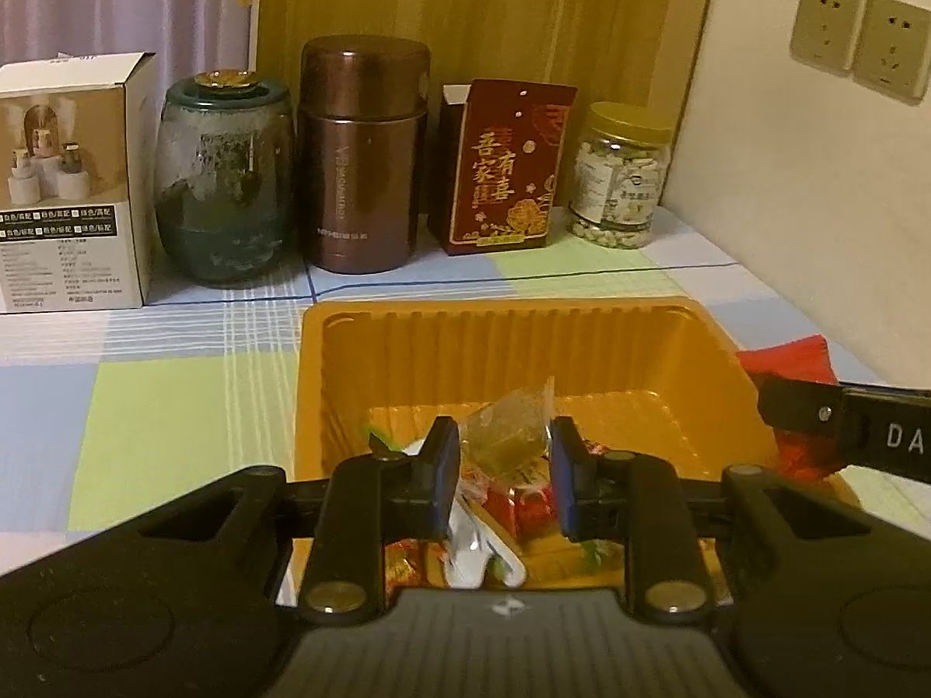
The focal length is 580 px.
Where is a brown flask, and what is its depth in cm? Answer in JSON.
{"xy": [364, 86], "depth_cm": 42.5}
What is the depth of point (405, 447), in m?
0.335
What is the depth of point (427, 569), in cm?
25.3
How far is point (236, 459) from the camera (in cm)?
30.0
